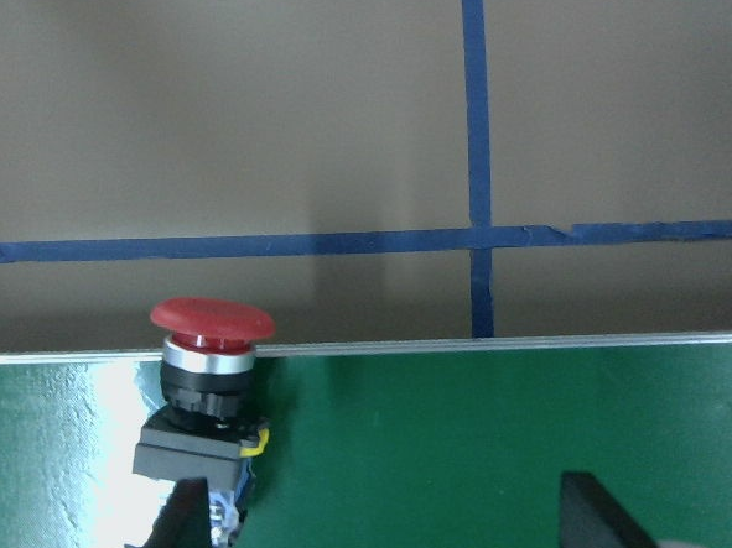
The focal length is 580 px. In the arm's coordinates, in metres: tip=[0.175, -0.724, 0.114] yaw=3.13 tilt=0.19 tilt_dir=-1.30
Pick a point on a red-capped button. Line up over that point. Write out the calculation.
Red-capped button: pixel (204, 323)
Going straight down, the gripper lands at: (379, 451)
Offset right in the image ≈ -0.058 m
Offset up in the image ≈ 0.046 m
Image right, in the arm's axes = (cos(yaw), sin(yaw)) = (cos(3.13), sin(3.13)) = (-1.000, 0.012)
Image up, in the arm's axes = (-sin(yaw), cos(yaw)) = (-0.012, -1.000)
Move = offset right · image right + offset up · image up = -0.058 · (-1.000, 0.012) + 0.046 · (-0.012, -1.000) = (0.057, -0.047) m
Target = tip + move = (0.175, -0.724) + (0.057, -0.047) = (0.232, -0.771) m
Length of the move = √(0.057² + (-0.047)²) = 0.074 m
Already lined up (within 0.02 m)? 0.074 ≥ 0.02, so no
